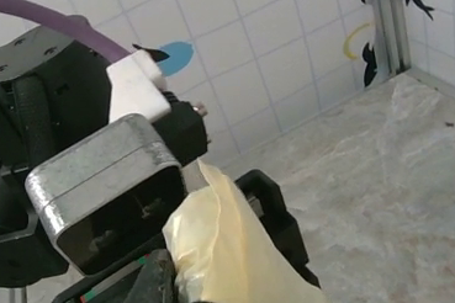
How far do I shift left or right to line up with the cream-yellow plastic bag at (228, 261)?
7 millimetres right
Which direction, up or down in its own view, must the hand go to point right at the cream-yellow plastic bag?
up
